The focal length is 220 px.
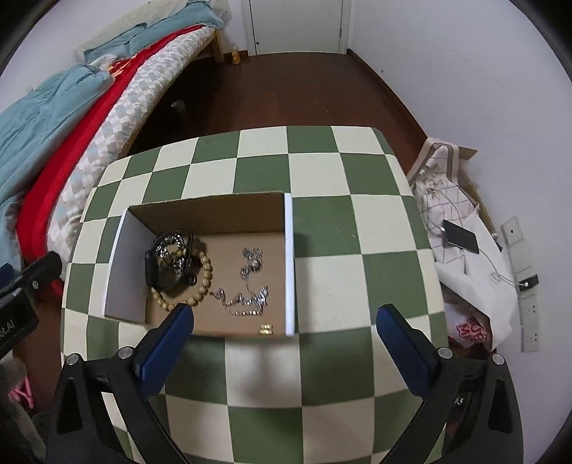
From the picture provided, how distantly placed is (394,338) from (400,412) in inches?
6.91

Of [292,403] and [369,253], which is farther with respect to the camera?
[369,253]

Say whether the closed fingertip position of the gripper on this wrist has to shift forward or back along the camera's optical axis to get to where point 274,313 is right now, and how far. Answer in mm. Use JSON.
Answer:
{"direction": "forward", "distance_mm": 86}

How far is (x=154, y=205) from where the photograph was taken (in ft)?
0.637

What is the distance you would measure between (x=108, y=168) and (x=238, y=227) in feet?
1.154

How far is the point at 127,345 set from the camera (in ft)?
0.652

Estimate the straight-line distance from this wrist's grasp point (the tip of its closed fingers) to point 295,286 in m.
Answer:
0.098

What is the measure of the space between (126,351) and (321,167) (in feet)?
0.963

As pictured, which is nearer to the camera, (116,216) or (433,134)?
(116,216)

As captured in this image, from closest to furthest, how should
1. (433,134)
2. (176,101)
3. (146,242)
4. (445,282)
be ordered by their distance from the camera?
(146,242)
(445,282)
(433,134)
(176,101)

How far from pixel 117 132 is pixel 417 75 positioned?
4.339 feet

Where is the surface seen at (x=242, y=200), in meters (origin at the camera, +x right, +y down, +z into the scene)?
(-0.038, -0.039, 0.197)

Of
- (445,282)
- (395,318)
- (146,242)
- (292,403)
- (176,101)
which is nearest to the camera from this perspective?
(395,318)

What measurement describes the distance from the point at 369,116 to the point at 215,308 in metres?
1.240

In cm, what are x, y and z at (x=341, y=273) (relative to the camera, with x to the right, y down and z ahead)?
(6.1, 3.4, 23.0)

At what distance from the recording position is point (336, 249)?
24.1cm

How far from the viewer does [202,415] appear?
0.169 m

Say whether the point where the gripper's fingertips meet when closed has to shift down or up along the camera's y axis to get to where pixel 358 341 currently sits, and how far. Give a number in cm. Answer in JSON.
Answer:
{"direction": "down", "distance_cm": 6.4}

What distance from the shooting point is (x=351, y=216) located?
0.845ft

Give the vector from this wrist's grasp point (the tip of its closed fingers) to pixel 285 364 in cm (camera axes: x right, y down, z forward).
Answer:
(0.0, 8.3, 6.5)

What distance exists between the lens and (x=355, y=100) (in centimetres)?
109.4

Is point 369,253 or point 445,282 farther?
point 445,282

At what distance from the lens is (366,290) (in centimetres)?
22.1

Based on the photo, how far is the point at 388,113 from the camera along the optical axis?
3.432ft

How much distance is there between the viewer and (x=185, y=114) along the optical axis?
1.091 metres

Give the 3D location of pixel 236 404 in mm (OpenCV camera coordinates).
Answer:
(-49, 165, 176)

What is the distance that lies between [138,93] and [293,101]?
87.1 centimetres
